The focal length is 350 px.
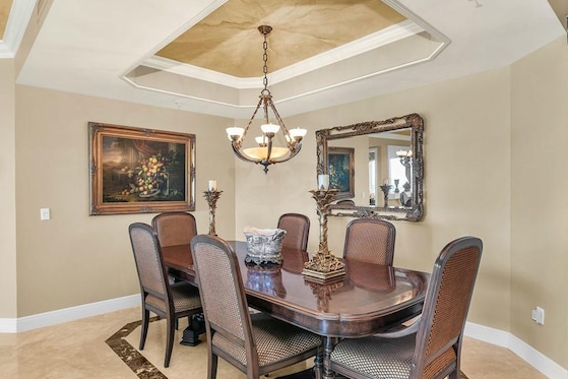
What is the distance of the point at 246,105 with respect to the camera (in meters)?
4.52

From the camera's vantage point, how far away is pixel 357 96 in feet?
12.6

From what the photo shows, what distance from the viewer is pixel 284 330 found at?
2068mm

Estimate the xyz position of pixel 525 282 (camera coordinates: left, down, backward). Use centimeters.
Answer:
(-191, 74, -274)

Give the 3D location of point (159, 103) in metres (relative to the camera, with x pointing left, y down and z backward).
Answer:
(1.48, -1.02, -4.16)

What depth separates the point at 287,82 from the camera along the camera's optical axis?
416 centimetres

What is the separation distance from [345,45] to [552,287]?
2667 mm

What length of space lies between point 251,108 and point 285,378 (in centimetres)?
324

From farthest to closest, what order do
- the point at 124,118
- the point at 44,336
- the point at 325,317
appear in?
the point at 124,118 > the point at 44,336 > the point at 325,317

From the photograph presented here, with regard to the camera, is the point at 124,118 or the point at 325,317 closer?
the point at 325,317

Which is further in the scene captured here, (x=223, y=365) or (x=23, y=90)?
(x=23, y=90)

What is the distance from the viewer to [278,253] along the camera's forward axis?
2.61m

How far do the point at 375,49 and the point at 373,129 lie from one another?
2.70 feet

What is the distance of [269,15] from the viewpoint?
278 cm

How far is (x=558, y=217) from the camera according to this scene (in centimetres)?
242

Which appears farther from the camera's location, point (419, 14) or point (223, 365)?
point (223, 365)

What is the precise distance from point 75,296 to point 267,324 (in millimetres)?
2631

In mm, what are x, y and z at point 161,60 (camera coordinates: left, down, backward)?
(1291, -1356, -3692)

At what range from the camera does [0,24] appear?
2.99 metres

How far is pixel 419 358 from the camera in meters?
1.54

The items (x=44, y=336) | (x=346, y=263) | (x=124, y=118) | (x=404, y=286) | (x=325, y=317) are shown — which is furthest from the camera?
(x=124, y=118)

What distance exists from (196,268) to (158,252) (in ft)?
2.11

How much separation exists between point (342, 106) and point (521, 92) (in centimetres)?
182
